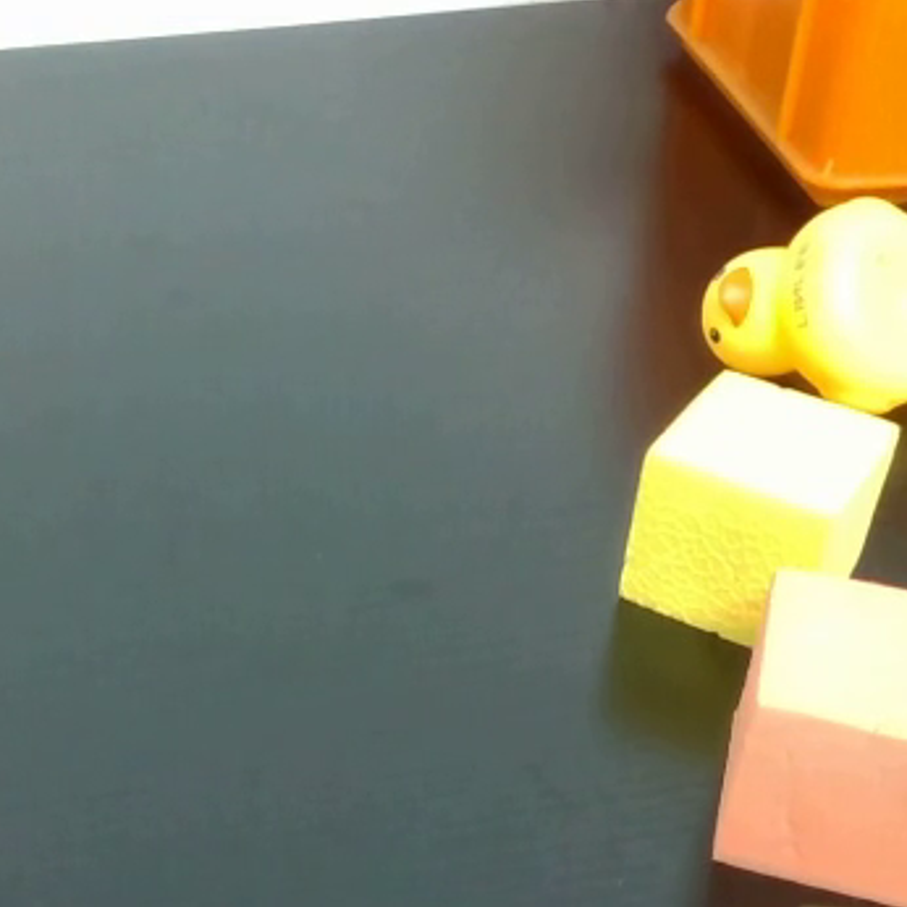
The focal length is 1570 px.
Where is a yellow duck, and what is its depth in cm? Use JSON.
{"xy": [850, 308], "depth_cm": 31.9}
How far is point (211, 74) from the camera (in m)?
0.489
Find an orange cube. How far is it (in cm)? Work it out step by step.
Location: (868, 732)
Endpoints: (837, 890), (900, 590)
Size in the image = sqrt((900 - 837)^2 + (890 - 590)^2) = 307 px
Actual size: about 4.7 cm
Depth = focal length * actual size / size in the image = 1570 * 4.7 / 307 = 24.0 cm
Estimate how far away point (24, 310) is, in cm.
38.1
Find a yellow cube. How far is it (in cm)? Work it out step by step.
Location: (764, 478)
Endpoints: (713, 631), (790, 391)
Size in the image = sqrt((790 - 713)^2 + (631 - 391)^2) = 252 px
Actual size: about 4.6 cm
Depth = focal length * actual size / size in the image = 1570 * 4.6 / 252 = 28.7 cm
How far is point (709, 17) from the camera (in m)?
0.476
